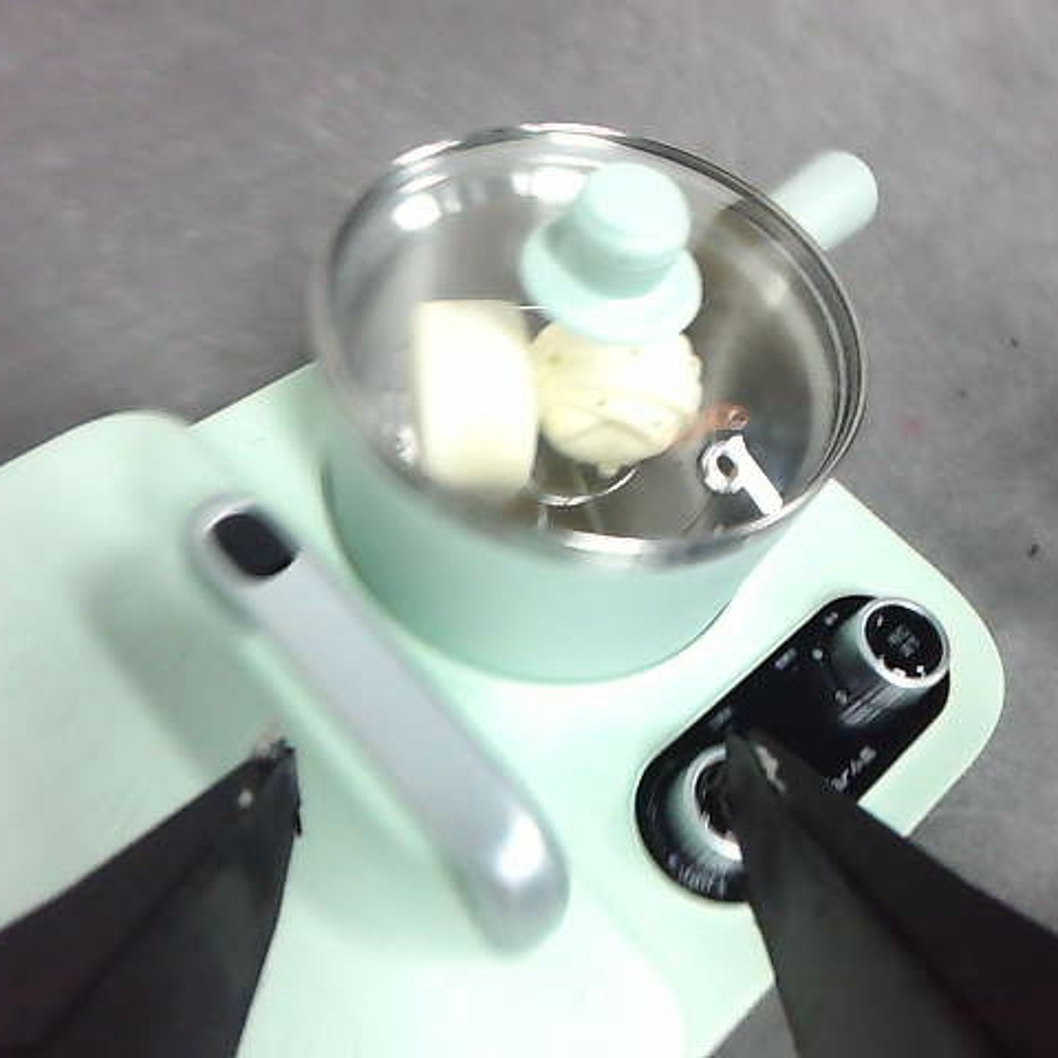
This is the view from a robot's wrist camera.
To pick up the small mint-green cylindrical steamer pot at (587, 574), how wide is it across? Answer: About 14.9 centimetres
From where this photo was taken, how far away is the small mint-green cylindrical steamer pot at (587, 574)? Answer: About 25.9 centimetres
